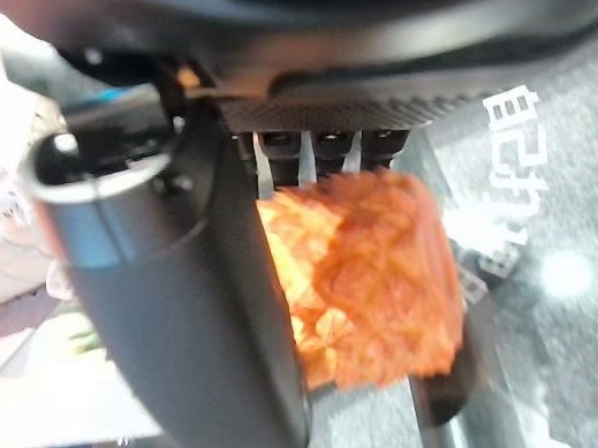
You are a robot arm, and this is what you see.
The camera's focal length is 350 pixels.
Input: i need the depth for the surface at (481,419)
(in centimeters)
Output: 15.0
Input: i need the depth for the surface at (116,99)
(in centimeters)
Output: 4.9
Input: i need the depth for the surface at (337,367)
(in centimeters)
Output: 9.1
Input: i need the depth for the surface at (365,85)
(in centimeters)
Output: 5.9
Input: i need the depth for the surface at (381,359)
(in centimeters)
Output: 9.4
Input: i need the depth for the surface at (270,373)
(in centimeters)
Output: 6.8
